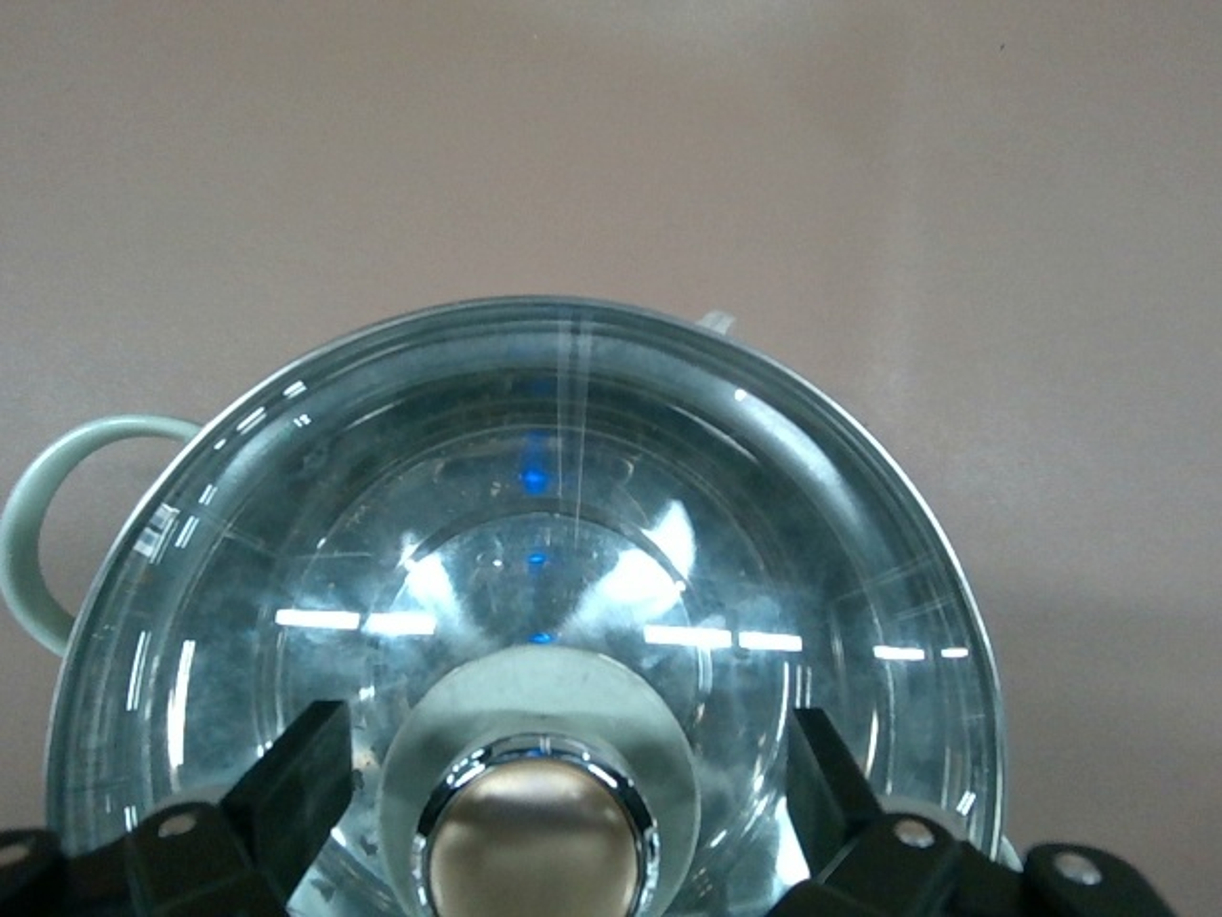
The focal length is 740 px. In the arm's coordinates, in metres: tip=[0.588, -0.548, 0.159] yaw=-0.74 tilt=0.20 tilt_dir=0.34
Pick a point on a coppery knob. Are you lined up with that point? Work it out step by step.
Coppery knob: at (537, 841)
Spot straight below the gripper: (570, 746)
Error right in the picture ≈ -0.007 m
Error up in the picture ≈ -0.007 m
Picture right, in the arm's axes = (cos(yaw), sin(yaw)) = (cos(-0.74), sin(-0.74)) = (0.738, -0.674)
Picture up, in the arm's axes = (-sin(yaw), cos(yaw)) = (0.674, 0.738)
Move = error right × picture right + error up × picture up = -0.007 × (0.738, -0.674) + (-0.007) × (0.674, 0.738) = (-0.010, 0.000) m
New position = tip + move = (0.588, -0.548) + (-0.010, 0.000) = (0.578, -0.548) m
Distance to move = √((-0.010)² + 0.000²) = 0.010 m
Lined up (within 0.02 m)? 0.010 < 0.02, so yes
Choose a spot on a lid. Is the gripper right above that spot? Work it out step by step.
Lid: at (573, 497)
Spot straight below the gripper: (570, 746)
Error right in the picture ≈ 0.002 m
Error up in the picture ≈ 0.057 m
Picture right, in the arm's axes = (cos(yaw), sin(yaw)) = (cos(-0.74), sin(-0.74)) = (0.738, -0.674)
Picture up, in the arm's axes = (-sin(yaw), cos(yaw)) = (0.674, 0.738)
Move = error right × picture right + error up × picture up = 0.002 × (0.738, -0.674) + 0.057 × (0.674, 0.738) = (0.040, 0.041) m
New position = tip + move = (0.588, -0.548) + (0.040, 0.041) = (0.628, -0.507) m
Distance to move = √(0.040² + 0.041²) = 0.057 m
Lined up (within 0.02 m)? 0.057 ≥ 0.02, so no
